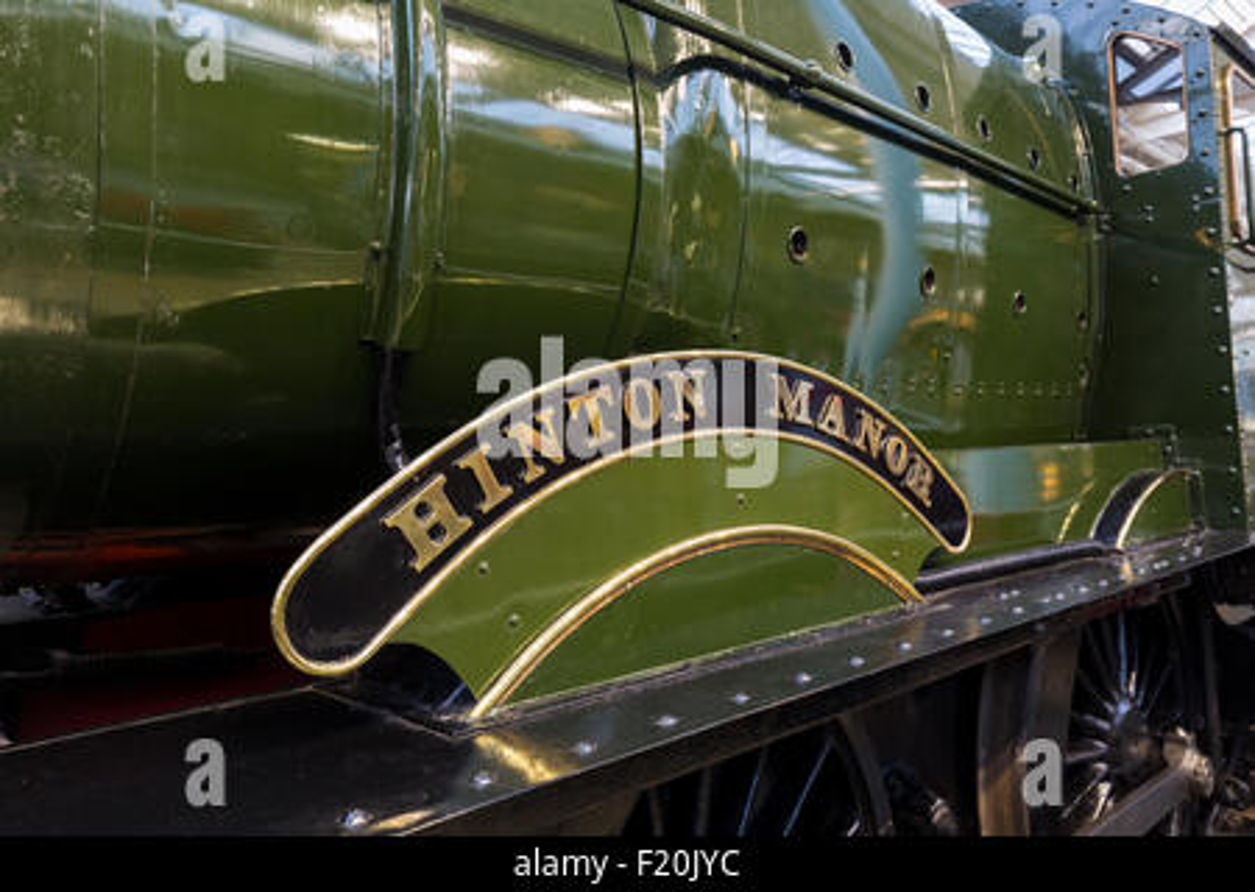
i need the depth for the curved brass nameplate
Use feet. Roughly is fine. 9 ft from the camera.
